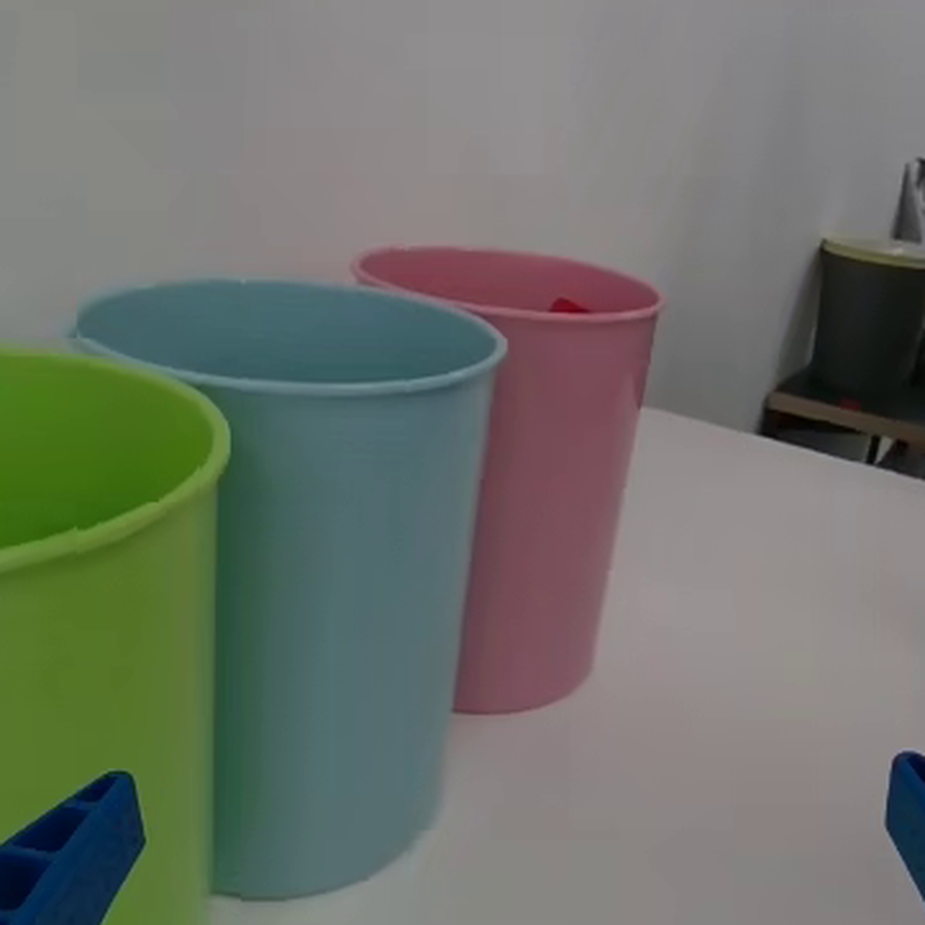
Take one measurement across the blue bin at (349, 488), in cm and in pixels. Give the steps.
Actual span ~ 26.0 cm
Opposite edges: (274, 281), (417, 837)
Apparent span = sqrt((417 - 274)**2 + (837 - 281)**2) = 574 px
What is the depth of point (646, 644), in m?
0.638
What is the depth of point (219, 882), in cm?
41.1
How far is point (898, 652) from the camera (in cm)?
66.5
